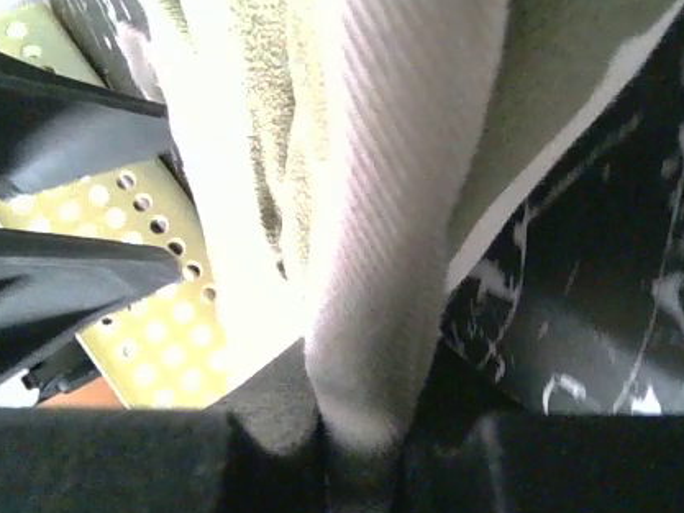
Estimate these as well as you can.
What is the true 3D distance from the spot at column 102, row 118 to the spot at column 294, row 384 in m? Number only.
Answer:
0.143
Let me know the depth of the spot at column 102, row 118. (in m) Number only.
Answer:
0.200
depth of the spot at column 294, row 384
(in m) Number only.
Answer:
0.088
Please tell me whether the spot at column 136, row 397 or the spot at column 547, row 13 is farther from the camera.
Answer:
spot at column 136, row 397
